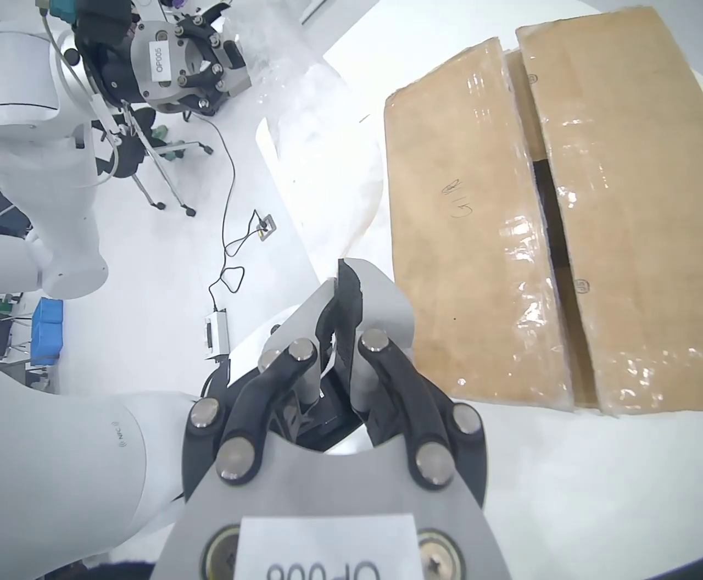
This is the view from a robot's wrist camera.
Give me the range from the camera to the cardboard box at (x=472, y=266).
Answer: approximately 20.6 cm
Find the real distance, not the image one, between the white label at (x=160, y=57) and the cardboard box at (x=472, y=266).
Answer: approximately 32.7 cm
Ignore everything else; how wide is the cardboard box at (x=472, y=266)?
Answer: approximately 11.8 cm
